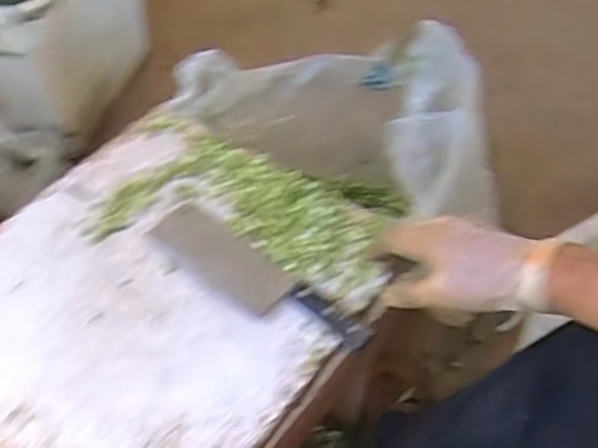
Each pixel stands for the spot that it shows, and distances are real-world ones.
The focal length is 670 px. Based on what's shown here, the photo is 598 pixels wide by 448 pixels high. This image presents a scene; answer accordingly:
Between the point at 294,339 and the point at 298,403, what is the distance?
0.210 ft

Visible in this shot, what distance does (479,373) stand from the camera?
99.8cm

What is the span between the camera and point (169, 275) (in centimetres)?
71.2

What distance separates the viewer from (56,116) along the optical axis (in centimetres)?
115.5

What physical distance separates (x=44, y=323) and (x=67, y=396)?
84 millimetres

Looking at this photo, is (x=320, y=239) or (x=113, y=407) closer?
(x=113, y=407)

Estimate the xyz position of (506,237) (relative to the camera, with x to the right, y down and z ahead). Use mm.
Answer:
(167, 11, 533)

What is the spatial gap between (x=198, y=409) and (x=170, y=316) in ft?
0.356

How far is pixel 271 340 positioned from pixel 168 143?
0.989 feet

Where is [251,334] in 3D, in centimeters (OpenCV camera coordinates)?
(-4.8, 11.1, 67.1)

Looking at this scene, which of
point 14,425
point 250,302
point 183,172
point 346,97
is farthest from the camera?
point 346,97

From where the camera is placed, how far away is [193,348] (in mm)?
655

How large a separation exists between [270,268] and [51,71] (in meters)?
0.651

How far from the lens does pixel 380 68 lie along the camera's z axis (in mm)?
1039

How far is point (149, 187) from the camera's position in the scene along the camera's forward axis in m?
0.776

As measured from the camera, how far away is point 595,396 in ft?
1.661

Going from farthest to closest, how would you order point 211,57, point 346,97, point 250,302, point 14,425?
point 346,97, point 211,57, point 250,302, point 14,425

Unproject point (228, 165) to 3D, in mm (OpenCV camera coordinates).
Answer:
(-86, -71, 810)

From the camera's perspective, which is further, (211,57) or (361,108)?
(361,108)

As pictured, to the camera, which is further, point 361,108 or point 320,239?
point 361,108

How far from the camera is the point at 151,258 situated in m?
0.730

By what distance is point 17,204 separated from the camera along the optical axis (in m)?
0.950

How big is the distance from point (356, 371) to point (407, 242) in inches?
11.93
